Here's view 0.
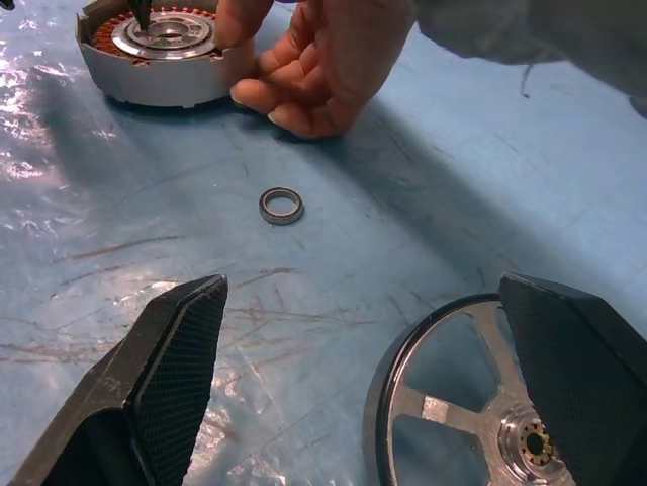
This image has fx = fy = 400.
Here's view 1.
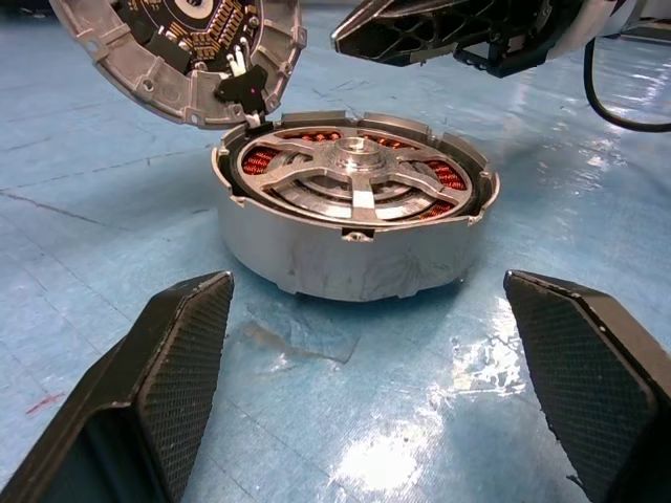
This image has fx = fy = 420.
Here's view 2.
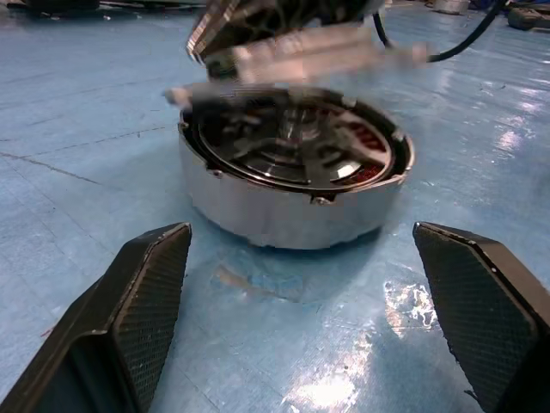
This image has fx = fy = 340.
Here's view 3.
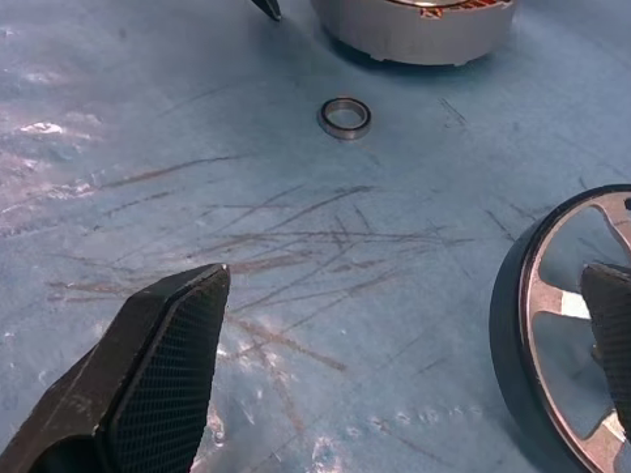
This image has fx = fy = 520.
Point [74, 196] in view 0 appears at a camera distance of 0.181 m.
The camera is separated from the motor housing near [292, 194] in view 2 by 0.102 m.
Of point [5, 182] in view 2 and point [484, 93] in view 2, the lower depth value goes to point [5, 182] in view 2.
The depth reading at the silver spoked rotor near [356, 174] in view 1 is 0.133 m.
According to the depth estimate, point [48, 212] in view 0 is 0.173 m from the camera.
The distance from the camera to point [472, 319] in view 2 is 0.075 m.
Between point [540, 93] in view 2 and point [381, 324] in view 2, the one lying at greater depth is point [540, 93] in view 2.
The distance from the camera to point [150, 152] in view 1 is 0.204 m.
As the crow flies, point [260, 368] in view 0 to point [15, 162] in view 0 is 0.157 m.
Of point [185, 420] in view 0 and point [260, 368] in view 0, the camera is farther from point [260, 368] in view 0.
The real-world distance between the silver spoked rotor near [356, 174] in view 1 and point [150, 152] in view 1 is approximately 0.125 m.
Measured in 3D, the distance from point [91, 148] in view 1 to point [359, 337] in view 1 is 0.172 m.
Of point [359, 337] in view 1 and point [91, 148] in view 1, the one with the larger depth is point [91, 148] in view 1.
